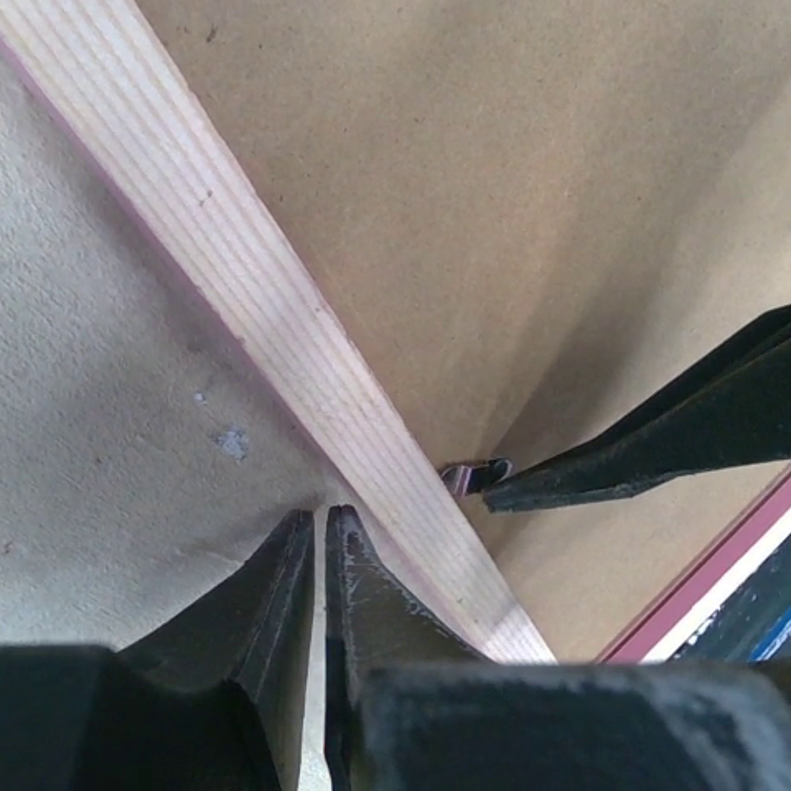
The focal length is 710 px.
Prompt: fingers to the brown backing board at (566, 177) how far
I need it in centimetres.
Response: 8.7 cm

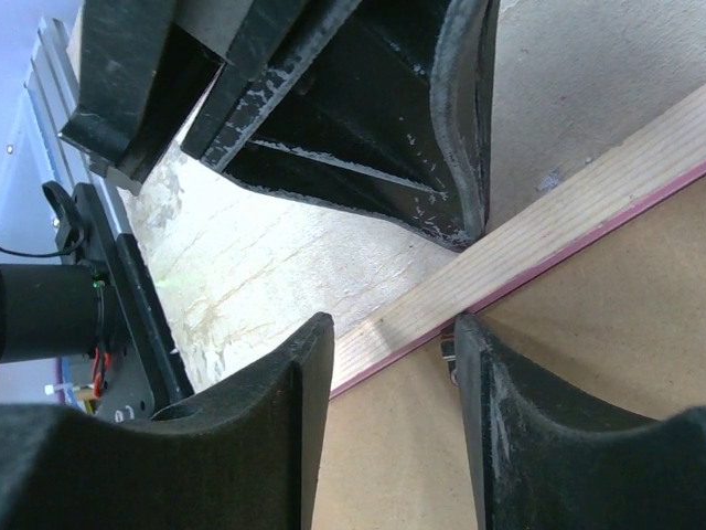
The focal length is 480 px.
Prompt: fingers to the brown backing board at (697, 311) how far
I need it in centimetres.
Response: 8.3 cm

